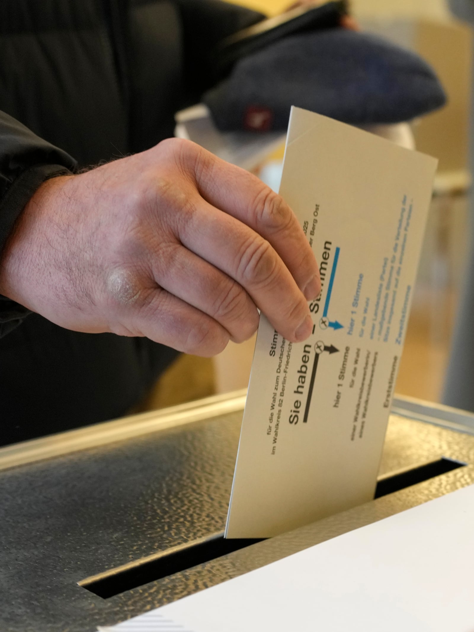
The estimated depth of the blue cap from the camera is 76.3 centimeters.
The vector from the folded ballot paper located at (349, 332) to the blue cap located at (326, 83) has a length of 35.4 centimeters.
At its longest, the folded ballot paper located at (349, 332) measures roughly 19.1 centimeters.
